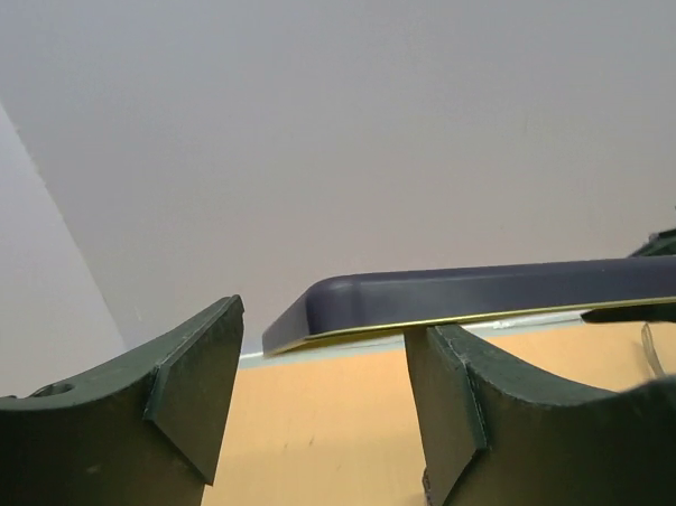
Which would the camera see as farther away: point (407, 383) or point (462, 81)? point (407, 383)
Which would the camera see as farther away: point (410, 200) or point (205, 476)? point (410, 200)
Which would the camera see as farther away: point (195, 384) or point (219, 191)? point (219, 191)
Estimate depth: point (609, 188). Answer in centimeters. 62.8
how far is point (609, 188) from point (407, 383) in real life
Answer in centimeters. 40.7
